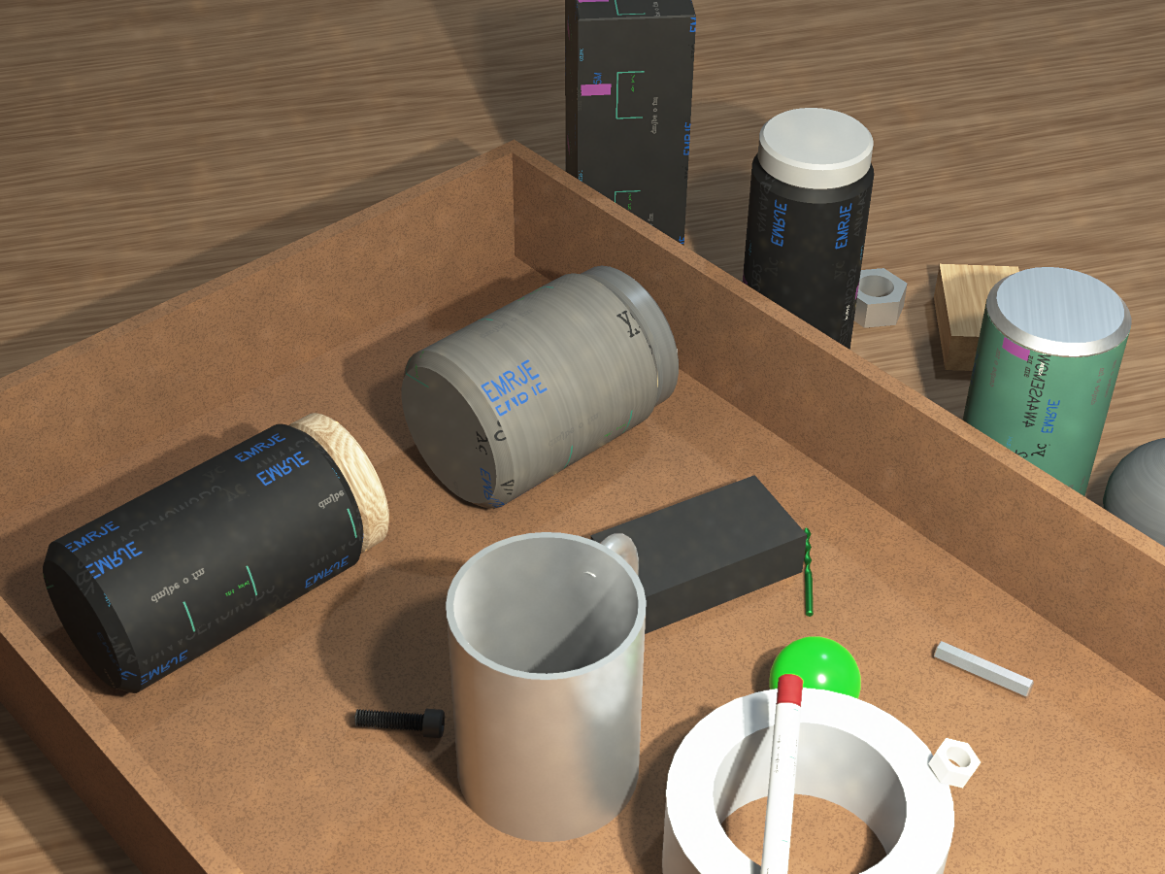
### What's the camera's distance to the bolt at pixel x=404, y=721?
Approximately 76.0 centimeters.

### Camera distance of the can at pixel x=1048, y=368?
Approximately 78.9 centimeters.

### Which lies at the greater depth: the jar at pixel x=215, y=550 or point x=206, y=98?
Point x=206, y=98.

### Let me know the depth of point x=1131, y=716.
Approximately 77.5 centimeters.

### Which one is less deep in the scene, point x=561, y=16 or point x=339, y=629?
Point x=339, y=629.

